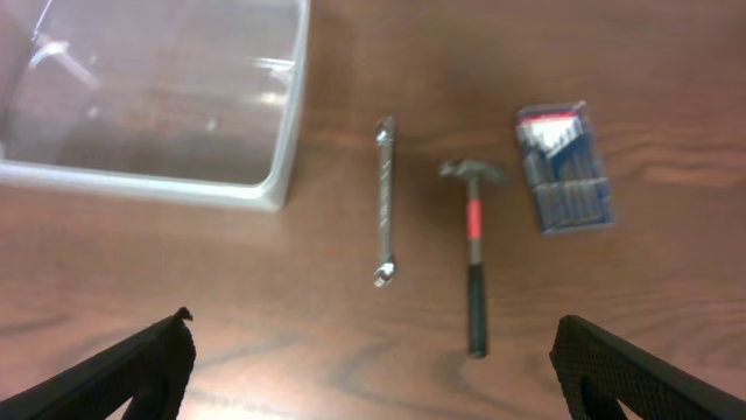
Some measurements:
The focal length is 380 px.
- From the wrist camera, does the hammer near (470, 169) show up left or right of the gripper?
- Right.
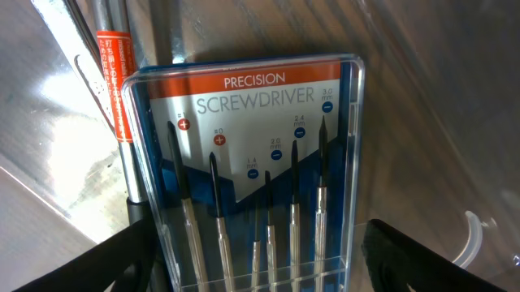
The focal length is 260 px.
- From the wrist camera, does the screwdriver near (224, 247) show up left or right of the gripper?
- Left.
